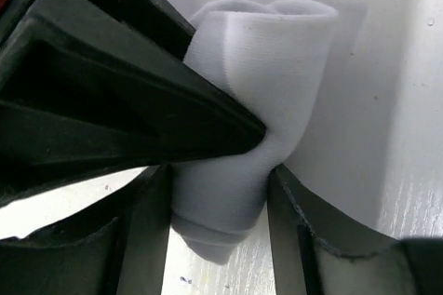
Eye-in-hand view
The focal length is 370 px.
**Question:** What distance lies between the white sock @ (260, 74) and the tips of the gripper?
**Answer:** 5.0 centimetres

